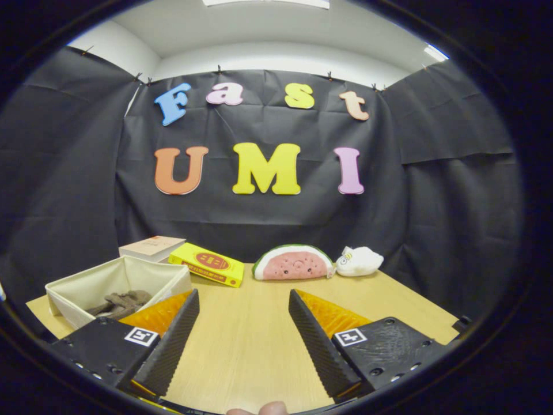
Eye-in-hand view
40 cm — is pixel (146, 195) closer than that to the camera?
no
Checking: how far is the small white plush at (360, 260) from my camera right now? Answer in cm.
64.0 cm
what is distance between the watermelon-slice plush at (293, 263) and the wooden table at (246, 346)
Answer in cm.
40.1 cm
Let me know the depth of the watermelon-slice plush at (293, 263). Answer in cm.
63.9 cm
